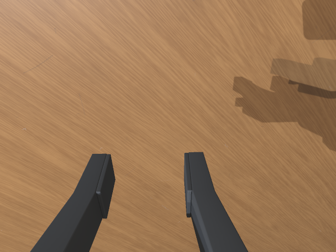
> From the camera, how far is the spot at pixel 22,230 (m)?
The depth of the spot at pixel 22,230 is 0.533 m.
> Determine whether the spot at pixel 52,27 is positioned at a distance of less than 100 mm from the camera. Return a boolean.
False
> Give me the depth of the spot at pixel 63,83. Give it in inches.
From the viewpoint of this photo, the spot at pixel 63,83 is 12.9 in away.
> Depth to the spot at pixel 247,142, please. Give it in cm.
The distance from the camera to the spot at pixel 247,142 is 39.0 cm.
